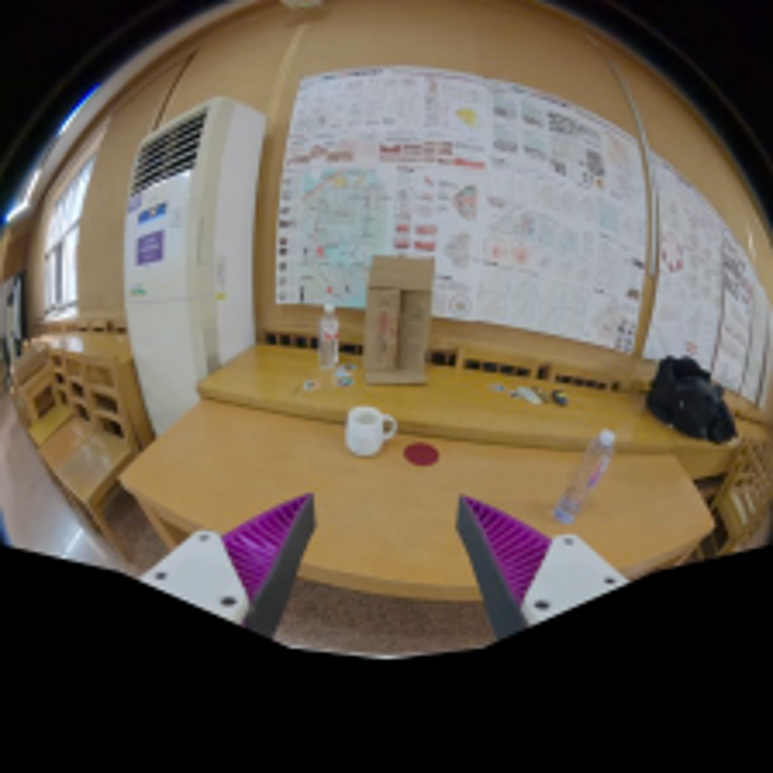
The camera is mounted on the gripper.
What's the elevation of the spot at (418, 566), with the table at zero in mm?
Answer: Its height is 0 mm.
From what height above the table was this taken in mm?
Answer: It's 474 mm up.
